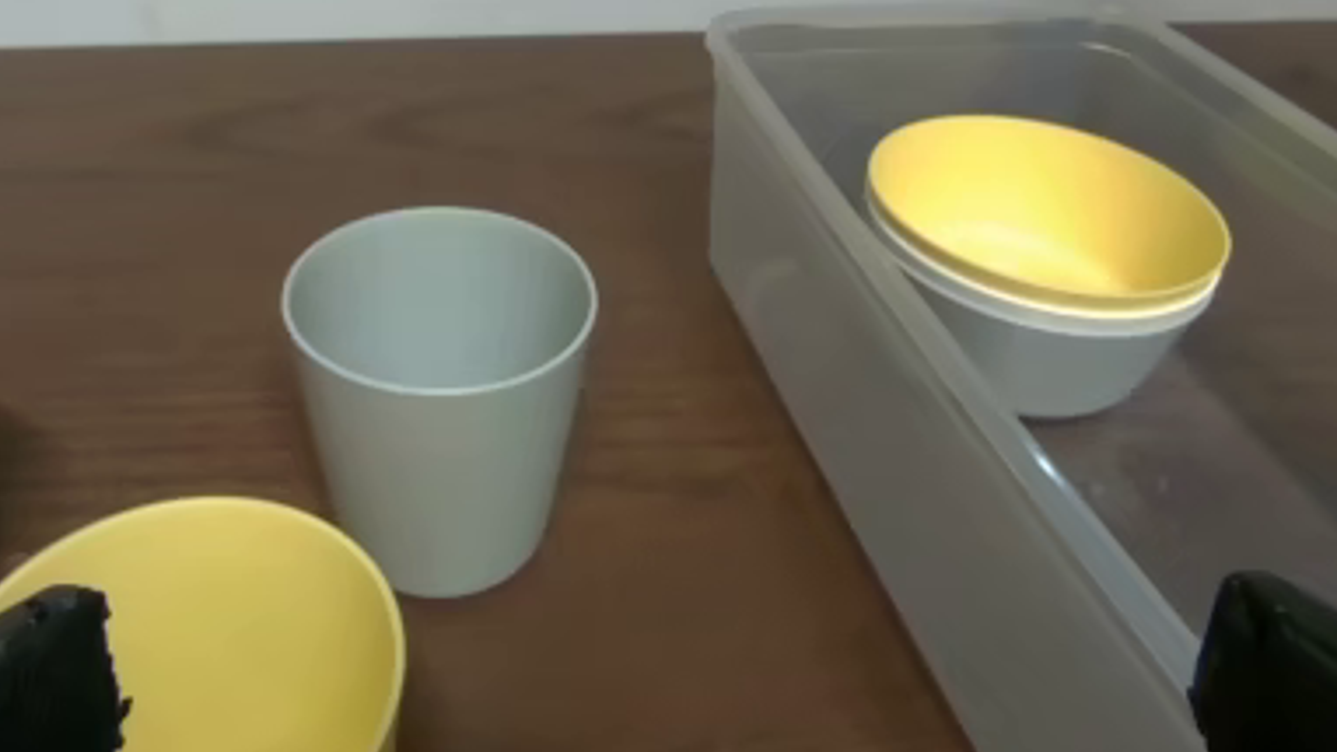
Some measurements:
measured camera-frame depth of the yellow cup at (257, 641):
23.2 cm
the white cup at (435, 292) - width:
6.6 cm
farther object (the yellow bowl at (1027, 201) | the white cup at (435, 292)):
the yellow bowl
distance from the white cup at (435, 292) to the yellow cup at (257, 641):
11.2 cm
